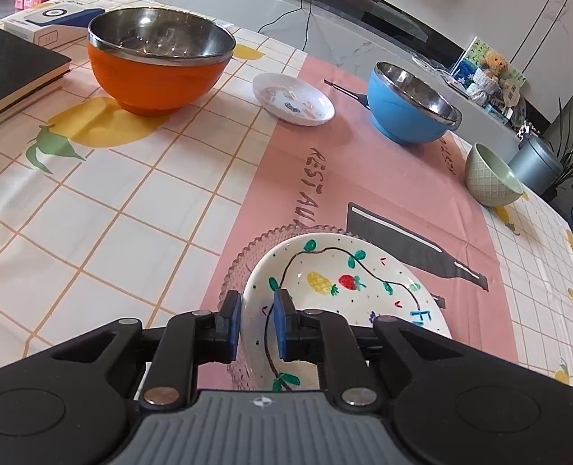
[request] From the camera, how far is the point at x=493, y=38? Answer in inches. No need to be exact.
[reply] 49
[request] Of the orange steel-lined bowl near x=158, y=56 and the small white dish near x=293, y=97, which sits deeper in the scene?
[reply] small white dish
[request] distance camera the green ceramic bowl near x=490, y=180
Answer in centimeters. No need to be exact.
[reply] 36
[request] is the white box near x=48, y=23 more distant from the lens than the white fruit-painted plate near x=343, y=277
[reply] yep
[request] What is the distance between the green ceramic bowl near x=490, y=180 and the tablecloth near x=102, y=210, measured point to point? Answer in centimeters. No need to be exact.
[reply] 41
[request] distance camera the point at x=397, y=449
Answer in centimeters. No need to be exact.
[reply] 5
